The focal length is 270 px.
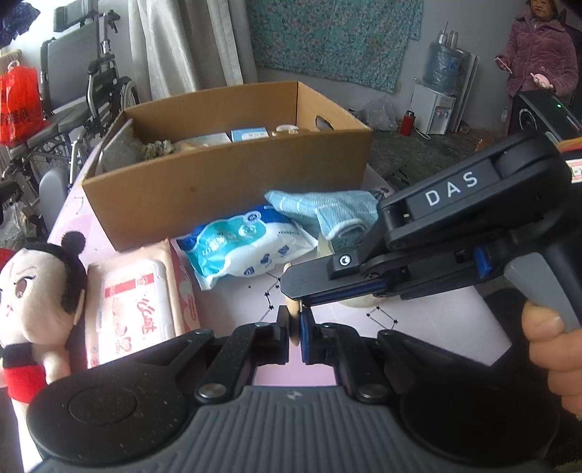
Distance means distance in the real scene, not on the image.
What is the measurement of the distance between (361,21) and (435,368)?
2.005 meters

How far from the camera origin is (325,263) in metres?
0.136

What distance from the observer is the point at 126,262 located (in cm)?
25.2

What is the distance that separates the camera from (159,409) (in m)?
0.048

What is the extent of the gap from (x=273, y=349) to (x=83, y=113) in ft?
3.625

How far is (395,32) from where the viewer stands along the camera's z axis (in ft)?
4.523

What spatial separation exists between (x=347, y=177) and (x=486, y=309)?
10.63 inches

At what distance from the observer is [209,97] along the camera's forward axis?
1.541ft

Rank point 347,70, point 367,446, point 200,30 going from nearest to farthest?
point 367,446
point 200,30
point 347,70

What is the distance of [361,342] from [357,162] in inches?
12.76

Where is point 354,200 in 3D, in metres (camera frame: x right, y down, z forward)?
(0.072, -0.056, 0.308)

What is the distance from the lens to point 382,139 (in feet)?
5.550

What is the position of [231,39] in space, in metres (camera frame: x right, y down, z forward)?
(-0.219, -0.751, 0.743)

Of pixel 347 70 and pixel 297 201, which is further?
pixel 347 70

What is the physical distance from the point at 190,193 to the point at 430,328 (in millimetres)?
322

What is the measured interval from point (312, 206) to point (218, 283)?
138 mm

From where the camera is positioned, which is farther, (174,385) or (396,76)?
(396,76)

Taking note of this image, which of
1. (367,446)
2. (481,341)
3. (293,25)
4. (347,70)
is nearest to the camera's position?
(367,446)

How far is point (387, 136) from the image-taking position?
5.697 feet

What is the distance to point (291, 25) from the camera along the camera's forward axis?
122.0cm

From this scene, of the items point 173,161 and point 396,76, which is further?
point 396,76

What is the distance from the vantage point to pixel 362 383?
2.42 inches

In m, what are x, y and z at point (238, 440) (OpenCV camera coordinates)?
(-0.011, 0.038, 0.043)
